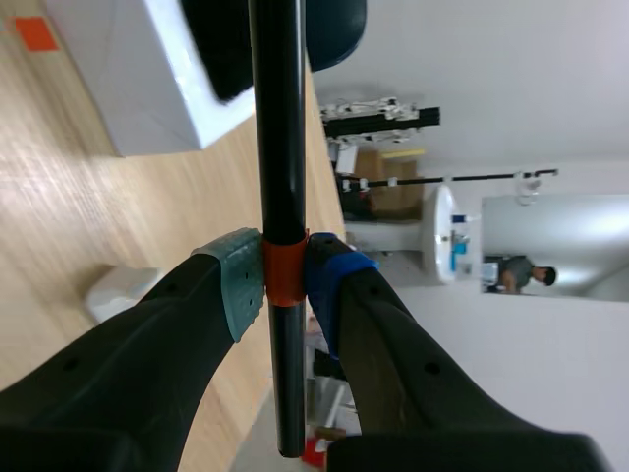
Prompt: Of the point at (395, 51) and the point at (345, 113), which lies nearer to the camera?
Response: point at (395, 51)

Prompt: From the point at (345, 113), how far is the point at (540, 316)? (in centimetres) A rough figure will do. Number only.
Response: 157

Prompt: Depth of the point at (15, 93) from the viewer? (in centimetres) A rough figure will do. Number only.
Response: 22

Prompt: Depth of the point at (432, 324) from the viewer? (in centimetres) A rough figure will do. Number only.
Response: 238

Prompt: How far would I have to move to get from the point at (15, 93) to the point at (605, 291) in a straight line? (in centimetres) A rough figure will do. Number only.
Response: 256

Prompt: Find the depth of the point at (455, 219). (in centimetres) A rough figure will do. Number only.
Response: 239

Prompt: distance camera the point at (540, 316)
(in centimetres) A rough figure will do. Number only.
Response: 216

